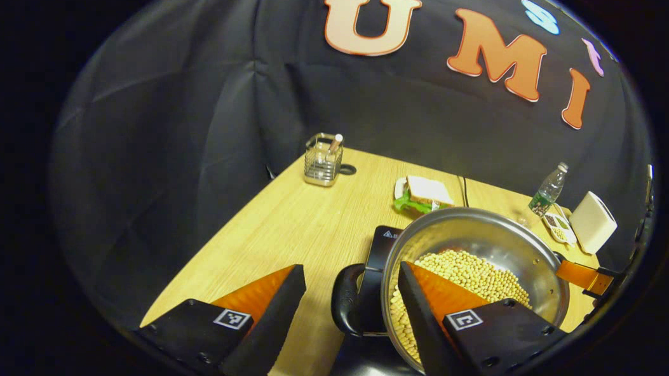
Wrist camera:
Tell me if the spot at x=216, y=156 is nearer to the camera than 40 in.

yep

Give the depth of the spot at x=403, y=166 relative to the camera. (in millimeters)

655 mm

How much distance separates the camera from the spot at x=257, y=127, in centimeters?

75.1 cm

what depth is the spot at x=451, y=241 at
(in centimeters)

27.9 cm

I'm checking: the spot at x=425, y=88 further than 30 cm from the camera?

yep

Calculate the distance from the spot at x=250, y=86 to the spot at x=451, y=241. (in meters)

0.821 m

